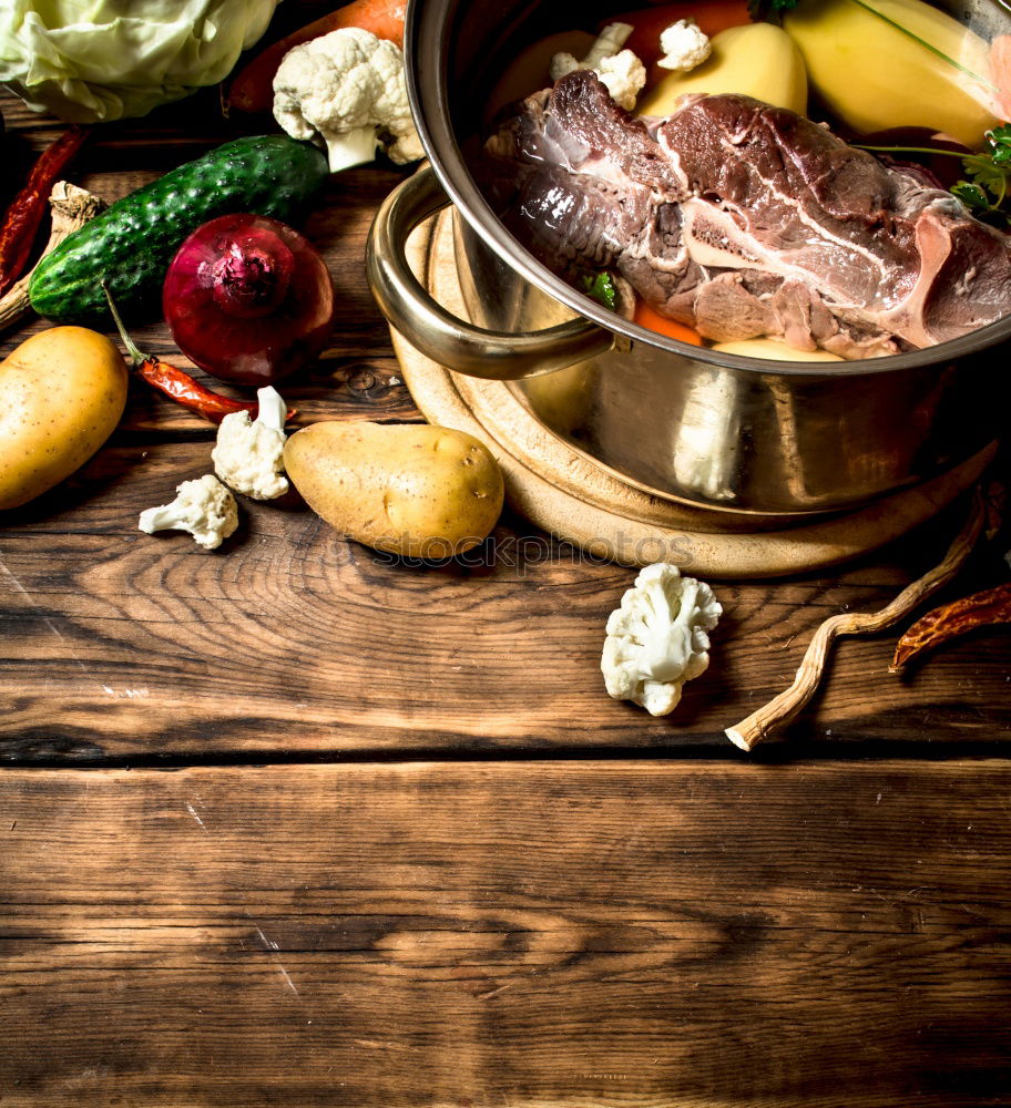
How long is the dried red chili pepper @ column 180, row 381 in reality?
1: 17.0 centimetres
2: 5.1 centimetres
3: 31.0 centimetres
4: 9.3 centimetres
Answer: 4: 9.3 centimetres
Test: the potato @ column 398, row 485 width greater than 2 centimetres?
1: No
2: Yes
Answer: 2: Yes
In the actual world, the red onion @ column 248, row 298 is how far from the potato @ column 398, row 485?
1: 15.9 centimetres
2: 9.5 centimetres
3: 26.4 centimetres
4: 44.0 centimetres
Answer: 2: 9.5 centimetres
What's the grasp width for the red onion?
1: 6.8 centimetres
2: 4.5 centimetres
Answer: 1: 6.8 centimetres
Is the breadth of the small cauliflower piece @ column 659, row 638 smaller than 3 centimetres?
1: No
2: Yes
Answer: 1: No
